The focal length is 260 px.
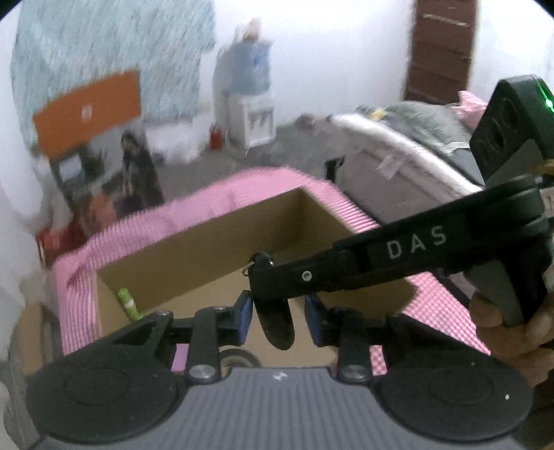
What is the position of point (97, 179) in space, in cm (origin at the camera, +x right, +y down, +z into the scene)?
(-77.4, -23.6, 87.6)

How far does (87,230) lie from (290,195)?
1.07 meters

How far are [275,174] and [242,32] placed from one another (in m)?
1.35

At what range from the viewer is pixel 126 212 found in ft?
3.46

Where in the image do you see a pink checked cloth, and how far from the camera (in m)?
(194, 208), 0.478 m

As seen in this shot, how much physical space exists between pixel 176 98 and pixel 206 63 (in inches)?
12.27

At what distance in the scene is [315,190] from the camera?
557 millimetres

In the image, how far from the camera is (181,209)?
18.62 inches

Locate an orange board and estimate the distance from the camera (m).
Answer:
(90, 107), 0.683 m

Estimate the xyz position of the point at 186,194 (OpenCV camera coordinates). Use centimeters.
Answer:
(-51.9, -22.7, 134.9)

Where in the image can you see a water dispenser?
(246, 100)

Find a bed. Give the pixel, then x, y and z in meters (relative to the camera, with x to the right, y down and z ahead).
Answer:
[408,163], at (0.329, -0.185, 0.586)

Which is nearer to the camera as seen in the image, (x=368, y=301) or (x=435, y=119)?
(x=368, y=301)

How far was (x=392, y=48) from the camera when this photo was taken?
2.01 meters

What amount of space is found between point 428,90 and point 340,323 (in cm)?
312.5

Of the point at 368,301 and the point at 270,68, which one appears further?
the point at 270,68

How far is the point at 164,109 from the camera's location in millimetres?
1444

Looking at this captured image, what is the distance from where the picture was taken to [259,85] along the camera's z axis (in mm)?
1498

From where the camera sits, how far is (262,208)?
1.162 ft

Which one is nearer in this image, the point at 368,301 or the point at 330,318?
the point at 330,318

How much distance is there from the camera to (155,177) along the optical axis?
1084mm
